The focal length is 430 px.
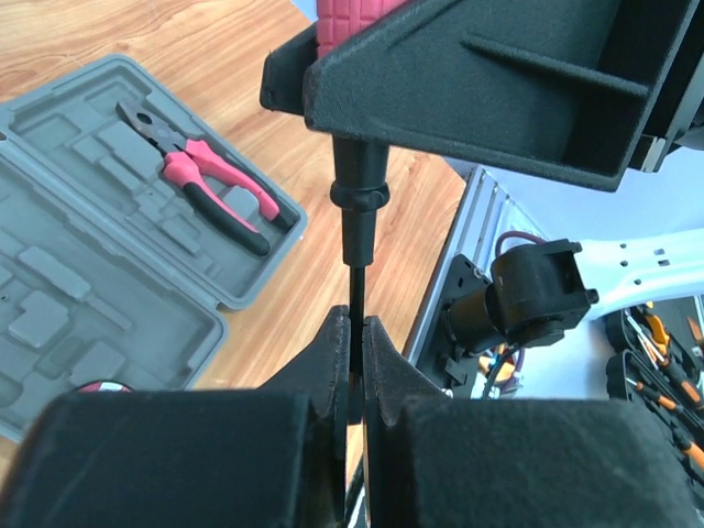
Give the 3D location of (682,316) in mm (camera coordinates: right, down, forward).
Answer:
(644, 96, 844)

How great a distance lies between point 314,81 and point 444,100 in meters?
0.029

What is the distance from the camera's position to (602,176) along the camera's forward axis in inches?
4.13

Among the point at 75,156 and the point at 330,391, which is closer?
the point at 330,391

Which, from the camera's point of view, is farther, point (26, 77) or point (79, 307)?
point (26, 77)

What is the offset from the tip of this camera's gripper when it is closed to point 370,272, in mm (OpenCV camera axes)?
(12, -14, 290)

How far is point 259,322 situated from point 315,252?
0.094 meters

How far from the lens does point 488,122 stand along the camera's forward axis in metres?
0.099

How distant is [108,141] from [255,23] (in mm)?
270

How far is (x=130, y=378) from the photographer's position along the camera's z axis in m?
0.264

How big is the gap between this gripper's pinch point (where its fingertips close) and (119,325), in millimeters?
196

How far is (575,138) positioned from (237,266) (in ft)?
0.914

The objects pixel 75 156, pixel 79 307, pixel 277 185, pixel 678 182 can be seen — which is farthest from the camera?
pixel 678 182

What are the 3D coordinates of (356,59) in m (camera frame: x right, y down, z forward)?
(0.000, -0.038, 0.079)

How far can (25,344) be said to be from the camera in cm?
23.5

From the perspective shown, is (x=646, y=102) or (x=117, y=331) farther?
(x=117, y=331)

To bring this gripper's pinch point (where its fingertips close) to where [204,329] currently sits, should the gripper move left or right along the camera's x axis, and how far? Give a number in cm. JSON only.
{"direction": "left", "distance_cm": 10.8}

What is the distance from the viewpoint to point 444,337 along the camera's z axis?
0.455 metres

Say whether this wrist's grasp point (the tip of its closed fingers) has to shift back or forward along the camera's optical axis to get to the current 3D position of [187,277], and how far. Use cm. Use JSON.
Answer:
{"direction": "forward", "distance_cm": 14.9}

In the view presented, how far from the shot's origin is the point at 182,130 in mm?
345

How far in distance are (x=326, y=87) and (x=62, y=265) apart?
253mm

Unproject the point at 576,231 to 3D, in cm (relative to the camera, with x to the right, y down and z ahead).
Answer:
(36.1, -6.0, 70.8)

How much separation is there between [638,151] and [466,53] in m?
0.057

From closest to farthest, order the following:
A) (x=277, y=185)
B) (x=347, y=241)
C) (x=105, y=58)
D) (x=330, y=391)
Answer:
(x=330, y=391) → (x=347, y=241) → (x=105, y=58) → (x=277, y=185)

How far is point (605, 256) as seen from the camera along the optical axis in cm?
36.8

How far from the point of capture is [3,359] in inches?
9.06

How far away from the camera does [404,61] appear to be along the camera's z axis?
84 millimetres
